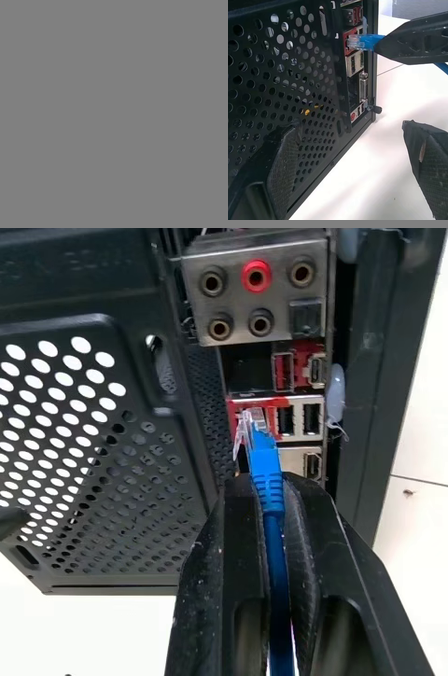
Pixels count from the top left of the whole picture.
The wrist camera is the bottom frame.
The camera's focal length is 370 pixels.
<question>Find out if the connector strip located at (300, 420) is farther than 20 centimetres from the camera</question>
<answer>No.</answer>
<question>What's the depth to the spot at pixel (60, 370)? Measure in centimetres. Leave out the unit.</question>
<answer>11.5</answer>
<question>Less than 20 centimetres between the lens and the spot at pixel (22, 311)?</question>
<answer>Yes.</answer>
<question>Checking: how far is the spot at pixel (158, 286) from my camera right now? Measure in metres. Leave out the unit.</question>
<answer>0.097</answer>
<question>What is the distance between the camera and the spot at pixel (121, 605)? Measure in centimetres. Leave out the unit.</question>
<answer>21.8</answer>
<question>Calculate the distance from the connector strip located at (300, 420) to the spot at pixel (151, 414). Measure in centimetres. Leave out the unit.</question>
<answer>5.1</answer>
